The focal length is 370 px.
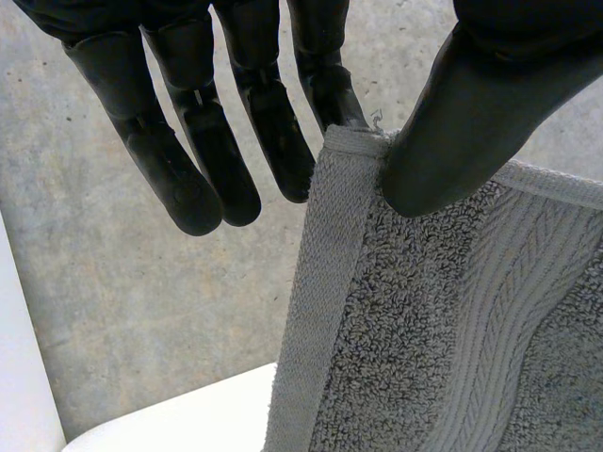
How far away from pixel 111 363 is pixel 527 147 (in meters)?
0.862

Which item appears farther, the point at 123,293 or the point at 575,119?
the point at 575,119

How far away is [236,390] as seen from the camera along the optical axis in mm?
557

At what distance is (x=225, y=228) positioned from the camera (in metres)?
0.617

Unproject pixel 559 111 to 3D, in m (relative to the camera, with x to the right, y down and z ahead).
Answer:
(0.539, -0.247, 0.770)

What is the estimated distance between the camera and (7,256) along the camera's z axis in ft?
1.748

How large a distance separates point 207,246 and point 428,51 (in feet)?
1.832

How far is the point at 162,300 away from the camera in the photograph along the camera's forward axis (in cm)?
59.2

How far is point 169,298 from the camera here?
59.4cm

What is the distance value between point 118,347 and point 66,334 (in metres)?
0.078

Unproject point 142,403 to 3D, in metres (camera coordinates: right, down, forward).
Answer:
(-0.251, 0.274, 0.576)

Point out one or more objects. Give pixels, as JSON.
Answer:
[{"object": "towel", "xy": [452, 321]}]

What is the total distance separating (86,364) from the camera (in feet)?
1.855

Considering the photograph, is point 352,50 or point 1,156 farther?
point 352,50

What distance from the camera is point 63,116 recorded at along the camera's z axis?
578mm

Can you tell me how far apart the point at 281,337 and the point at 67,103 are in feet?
1.677

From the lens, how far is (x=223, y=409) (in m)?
0.512
